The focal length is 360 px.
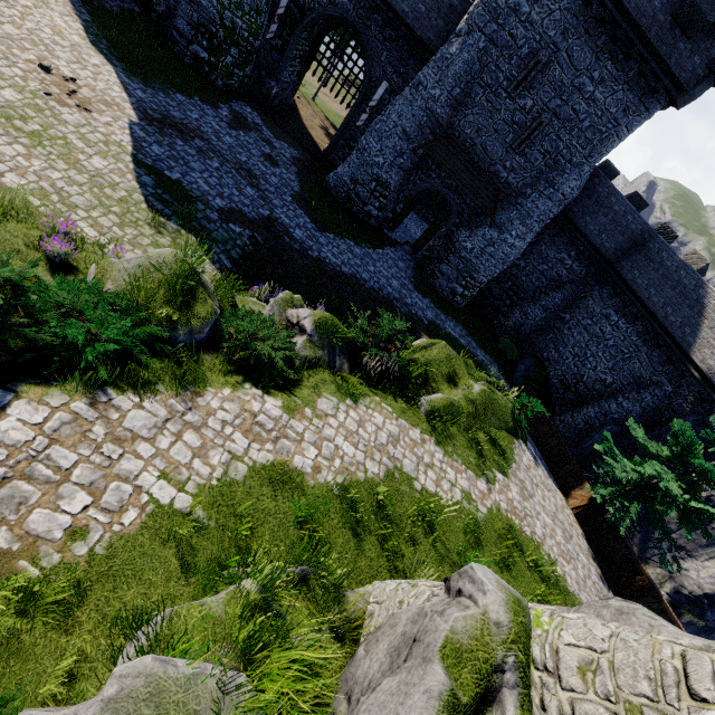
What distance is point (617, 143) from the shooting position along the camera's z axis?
18.4m

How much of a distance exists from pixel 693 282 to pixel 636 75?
416 inches

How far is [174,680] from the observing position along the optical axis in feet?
10.0

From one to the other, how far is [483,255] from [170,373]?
20.3m

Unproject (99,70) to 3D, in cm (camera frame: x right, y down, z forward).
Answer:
(-1006, -1119, 1396)

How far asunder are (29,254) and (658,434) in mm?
25845

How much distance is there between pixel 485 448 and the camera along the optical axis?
12.0 meters

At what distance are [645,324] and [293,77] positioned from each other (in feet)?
91.3

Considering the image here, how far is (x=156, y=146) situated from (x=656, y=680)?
712 inches

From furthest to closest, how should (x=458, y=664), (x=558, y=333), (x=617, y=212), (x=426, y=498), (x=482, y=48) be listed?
(x=558, y=333) → (x=617, y=212) → (x=482, y=48) → (x=426, y=498) → (x=458, y=664)

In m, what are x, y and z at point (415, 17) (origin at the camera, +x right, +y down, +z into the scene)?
(3.11, -18.36, 19.30)

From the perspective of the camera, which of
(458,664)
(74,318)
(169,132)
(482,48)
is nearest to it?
(458,664)

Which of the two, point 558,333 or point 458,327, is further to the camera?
point 558,333

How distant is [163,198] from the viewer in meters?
12.1

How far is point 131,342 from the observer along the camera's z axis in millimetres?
6418

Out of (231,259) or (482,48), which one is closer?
(231,259)

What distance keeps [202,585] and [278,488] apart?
2.03 m

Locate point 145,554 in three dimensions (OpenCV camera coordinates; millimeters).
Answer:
(-2797, 2605, 4723)

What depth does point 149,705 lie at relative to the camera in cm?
294

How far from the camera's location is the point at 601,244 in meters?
22.1

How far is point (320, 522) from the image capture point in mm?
6516

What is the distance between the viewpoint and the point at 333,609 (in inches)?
219

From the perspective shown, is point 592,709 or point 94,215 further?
point 94,215
